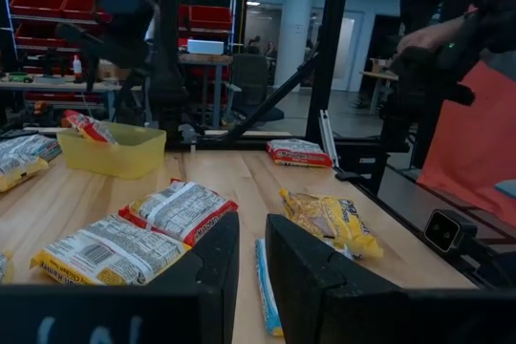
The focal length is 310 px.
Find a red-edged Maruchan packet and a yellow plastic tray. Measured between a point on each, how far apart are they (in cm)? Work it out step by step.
Red-edged Maruchan packet: at (295, 152), depth ~ 68.8 cm
Yellow plastic tray: at (125, 161), depth ~ 55.3 cm
Gap in the image plane ~ 33.4 cm
Depth gap = 68.8 - 55.3 = 13.5 cm
Total distance = sqrt(gap in the image plane**2 + depth gap**2) = sqrt(33.4**2 + 13.5**2) = 36.0 cm
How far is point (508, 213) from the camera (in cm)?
249.2
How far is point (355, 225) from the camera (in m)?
0.404
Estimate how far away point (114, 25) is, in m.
0.465
